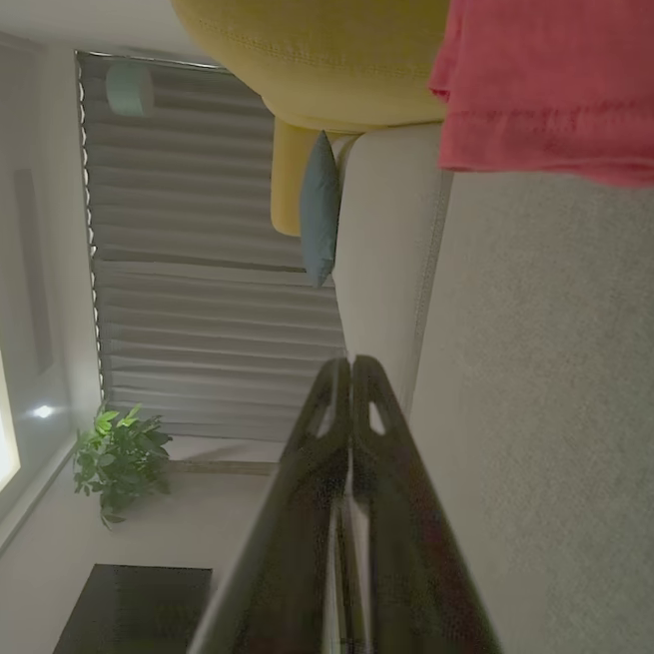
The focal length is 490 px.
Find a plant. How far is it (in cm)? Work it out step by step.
Position in the image: (121, 455)
Endpoints: (75, 490), (162, 433)
Size in the image = √((162 − 75)² + (490 − 433)²) = 104 px
Real size ≈ 74.6 cm
Depth = focal length × real size / size in the image = 490 × 74.6 / 104 = 351.5 cm
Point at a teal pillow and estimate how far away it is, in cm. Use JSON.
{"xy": [321, 186], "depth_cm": 175.5}
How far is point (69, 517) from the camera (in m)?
3.39
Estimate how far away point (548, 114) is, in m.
0.12
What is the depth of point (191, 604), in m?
2.78
